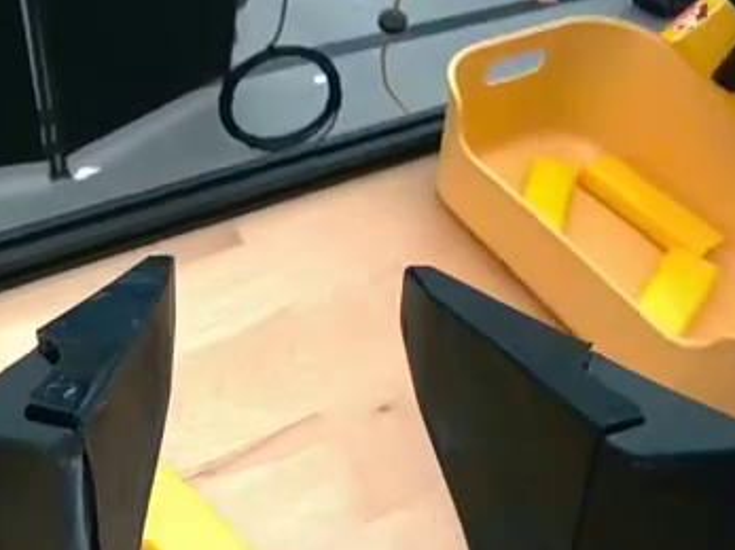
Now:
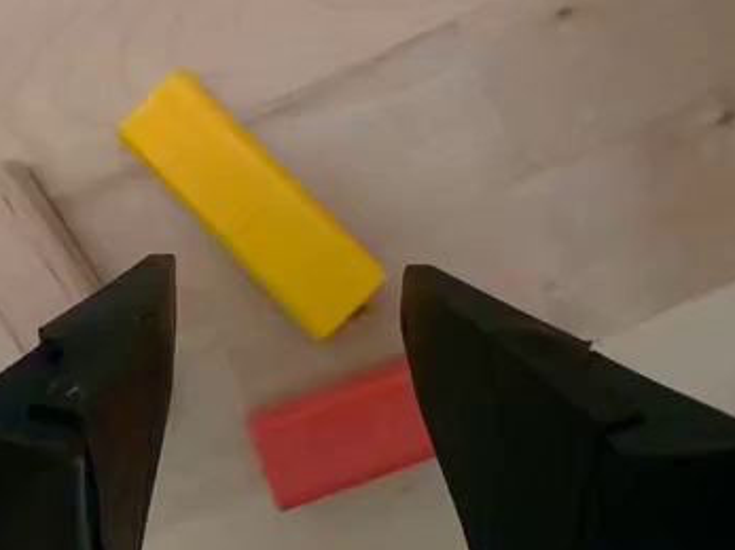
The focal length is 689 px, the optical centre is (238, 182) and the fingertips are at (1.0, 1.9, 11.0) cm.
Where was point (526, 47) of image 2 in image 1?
[361, 430]
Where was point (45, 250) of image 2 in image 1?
out of view
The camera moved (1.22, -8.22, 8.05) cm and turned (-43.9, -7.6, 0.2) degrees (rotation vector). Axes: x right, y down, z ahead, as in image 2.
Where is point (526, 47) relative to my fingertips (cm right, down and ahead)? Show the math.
In image 1: (361, 430)
Lens distortion: small
Corrected for the turn = (361, 430) rotated by (43.9, 7.6, -0.2) degrees = (468, -129)
Disparity in y = -129 - 47 = -176 px
Pixels from centre = -129 - 182 = -311 px
Depth = (focal length * move down - pixels from centre * move ahead) / disparity = (689 * (-8.22) - (-311) * 8.05) / (-176) = (-5663.58 - (-2503.55)) / (-176) = -3160.03 / (-176) = 18.0 cm
Right of the camera = (x - centre x) * depth / focal length = (526 - 238) * 18.0 / 689 = 7.5 cm
Down from the camera = (y - centre y) * depth / focal length = (47 - 182) * 18.0 / 689 = -3.5 cm
From the fingertips = (right, down, depth) - fingertips = (7.5, -3.5, 18.0) - (1.0, 1.9, 11.0) = (6.5, -5.4, 7.0) cm
Would closing now pinch that exact spot? no
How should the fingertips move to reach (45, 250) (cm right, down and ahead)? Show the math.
In image 1: out of view, so can't triangulate
Depth ~ 17.7 cm
Right of the camera = (x - centre x) * depth / focal length = (45 - 238) * 17.7 / 689 = -5.0 cm
Down from the camera = (y - centre y) * depth / focal length = (250 - 182) * 17.7 / 689 = 1.7 cm
From the fingertips = (right, down, depth) - fingertips = (-5.0, 1.7, 17.7) - (1.0, 1.9, 11.0) = (-6.0, -0.2, 6.7) cm
Would closing now pinch that exact spot? no
